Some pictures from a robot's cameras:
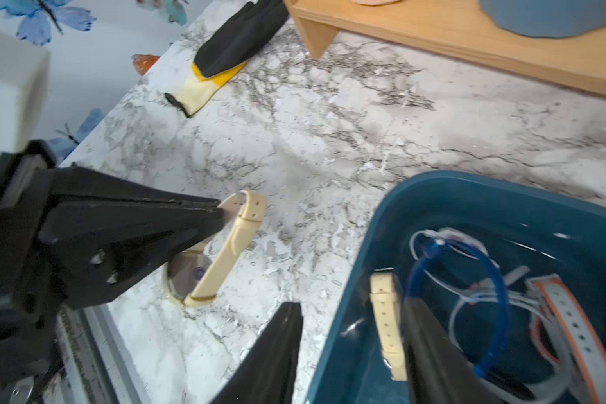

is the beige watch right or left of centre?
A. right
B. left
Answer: B
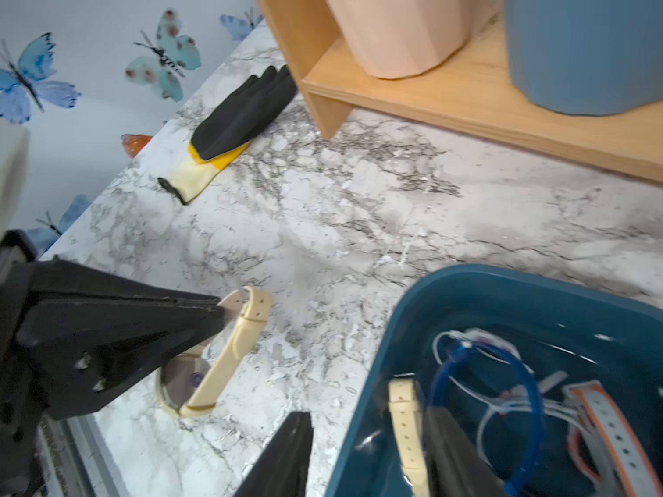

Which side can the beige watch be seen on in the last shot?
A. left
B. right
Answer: A
